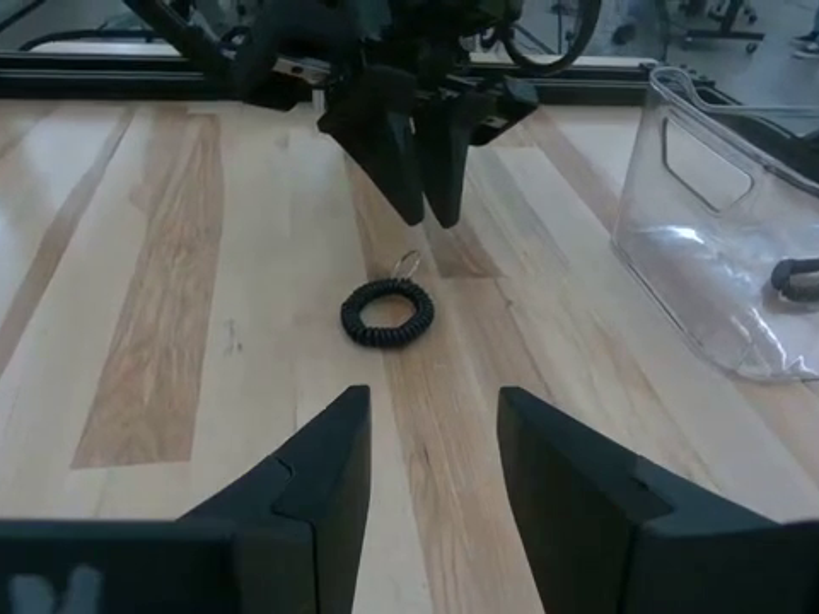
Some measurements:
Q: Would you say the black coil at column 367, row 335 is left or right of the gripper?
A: left
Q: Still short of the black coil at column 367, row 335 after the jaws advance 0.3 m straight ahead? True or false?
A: false
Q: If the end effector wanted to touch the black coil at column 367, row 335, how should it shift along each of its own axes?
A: 0.020 m to the left / 0.053 m down / 0.162 m forward
